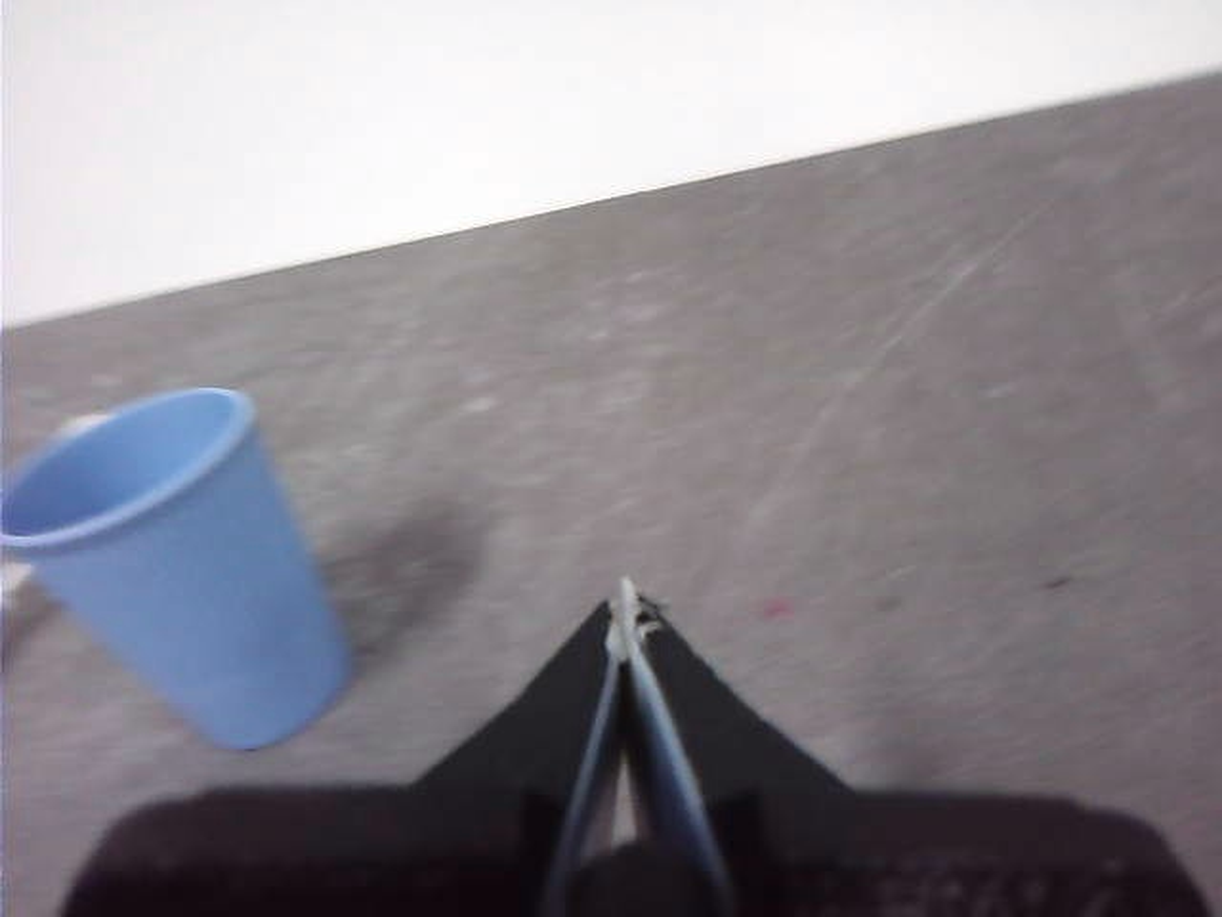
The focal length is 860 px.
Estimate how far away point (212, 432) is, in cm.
30.1
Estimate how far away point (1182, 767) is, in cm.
21.3
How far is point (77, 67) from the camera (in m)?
0.694
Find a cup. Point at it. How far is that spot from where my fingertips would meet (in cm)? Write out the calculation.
Where the fingertips would meet: pixel (625, 621), depth ≈ 13.4 cm
Cup: pixel (182, 562), depth ≈ 24.9 cm
Ahead = object depth − fingertip depth = 24.9 − 13.4 = 11.5 cm
Right of the fingertips ≈ -12.8 cm
Down from the fingertips ≈ 0.5 cm
Distance = √(ahead² + right² + down²) = √(11.5² + (-12.8)² + 0.5²) = 17.2 cm
